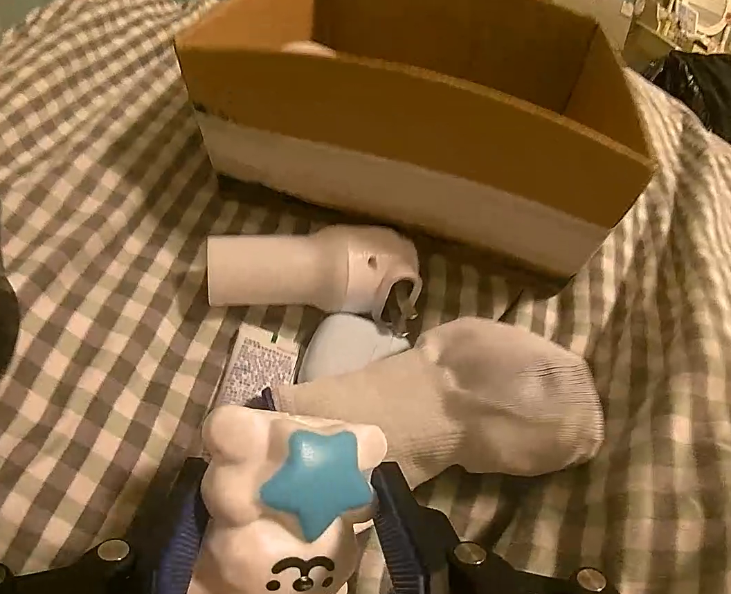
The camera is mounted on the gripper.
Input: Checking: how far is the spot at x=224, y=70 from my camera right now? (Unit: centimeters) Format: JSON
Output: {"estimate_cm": 16.4}
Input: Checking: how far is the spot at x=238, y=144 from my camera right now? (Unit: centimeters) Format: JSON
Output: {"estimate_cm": 20.1}
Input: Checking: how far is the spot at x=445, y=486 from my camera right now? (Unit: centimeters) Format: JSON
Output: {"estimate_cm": 16.0}
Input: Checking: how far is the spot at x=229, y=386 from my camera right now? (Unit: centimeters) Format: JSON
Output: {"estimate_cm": 17.1}
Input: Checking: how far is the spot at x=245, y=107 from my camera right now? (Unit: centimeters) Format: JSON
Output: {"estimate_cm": 17.9}
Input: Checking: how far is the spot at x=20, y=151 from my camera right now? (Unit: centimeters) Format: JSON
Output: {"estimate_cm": 18.3}
